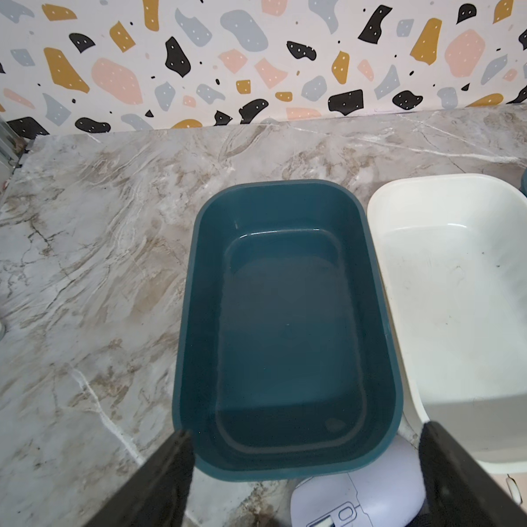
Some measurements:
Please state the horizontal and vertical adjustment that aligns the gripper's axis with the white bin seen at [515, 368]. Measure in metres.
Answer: 0.201 right, 0.110 down
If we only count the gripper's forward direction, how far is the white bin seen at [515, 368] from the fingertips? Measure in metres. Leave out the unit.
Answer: 0.147
